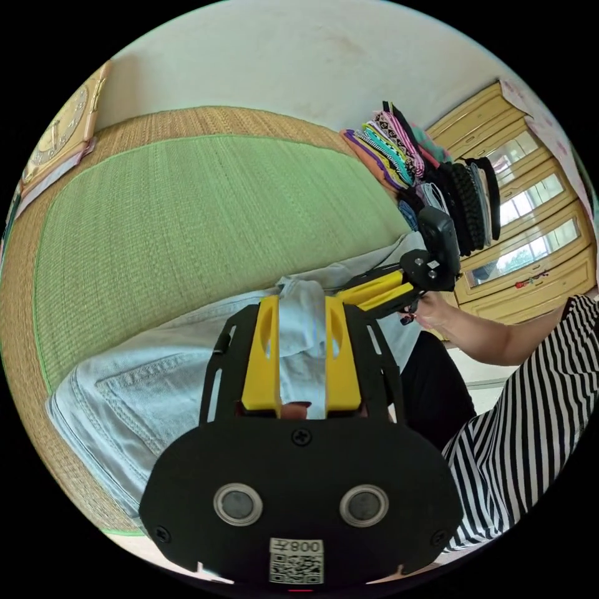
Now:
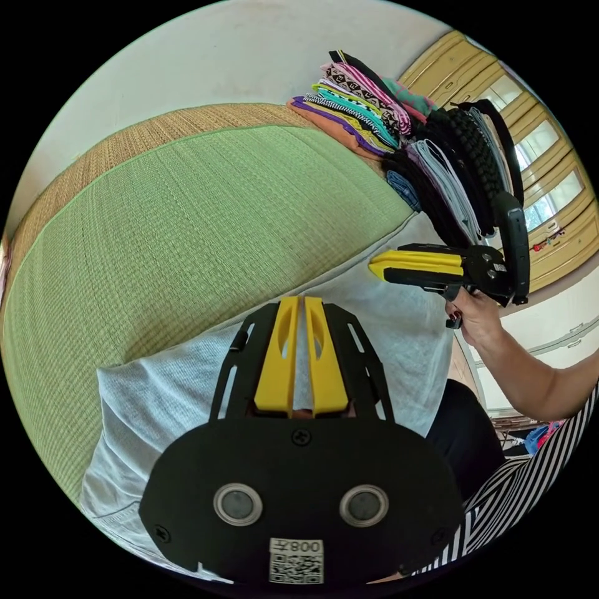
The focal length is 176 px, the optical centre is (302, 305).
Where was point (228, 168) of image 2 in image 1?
[311, 170]
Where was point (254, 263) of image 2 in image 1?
[326, 222]
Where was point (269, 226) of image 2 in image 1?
[333, 209]
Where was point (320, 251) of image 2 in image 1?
[355, 229]
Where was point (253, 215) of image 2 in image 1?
[326, 201]
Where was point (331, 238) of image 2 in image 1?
[361, 226]
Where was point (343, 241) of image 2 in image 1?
[367, 229]
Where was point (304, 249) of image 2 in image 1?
[348, 225]
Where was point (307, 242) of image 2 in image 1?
[350, 223]
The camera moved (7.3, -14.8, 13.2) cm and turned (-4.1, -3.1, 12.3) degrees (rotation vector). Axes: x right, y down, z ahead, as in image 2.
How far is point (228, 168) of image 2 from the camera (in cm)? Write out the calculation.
Same point in image 1: (311, 170)
Lens distortion: too large to triangulate
Depth by eye ≈ 19.1 cm
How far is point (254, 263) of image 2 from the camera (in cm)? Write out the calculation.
Same point in image 1: (326, 222)
Lens distortion: too large to triangulate
Depth by eye ≈ 16.6 cm
